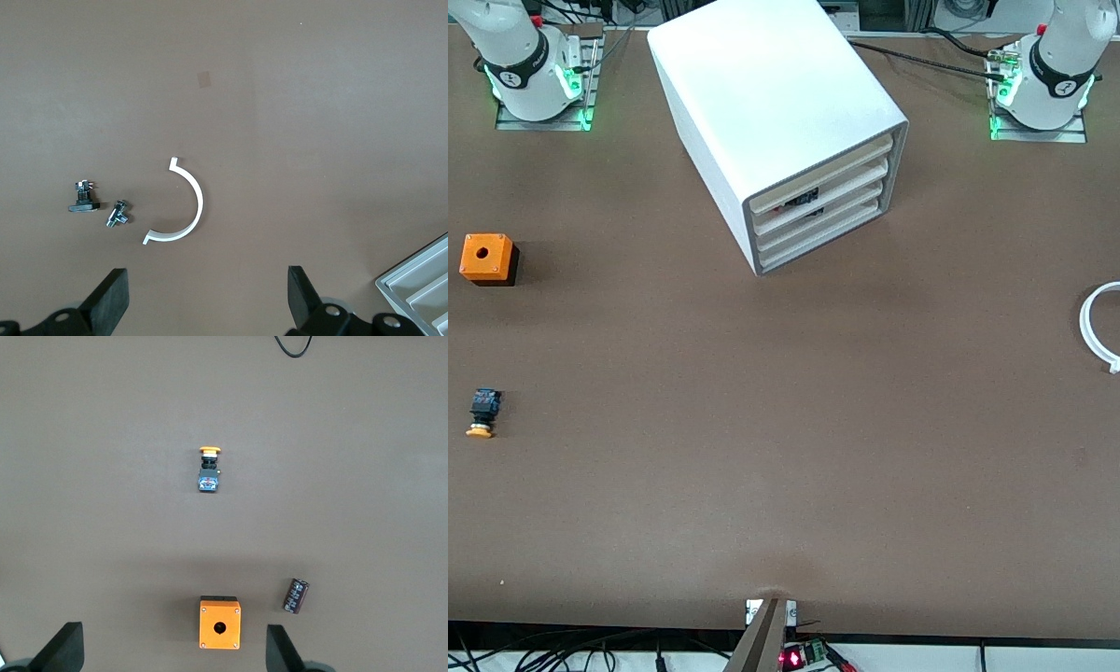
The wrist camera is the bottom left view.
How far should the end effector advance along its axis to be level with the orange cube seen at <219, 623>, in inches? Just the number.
15.1
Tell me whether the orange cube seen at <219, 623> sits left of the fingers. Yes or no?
No.
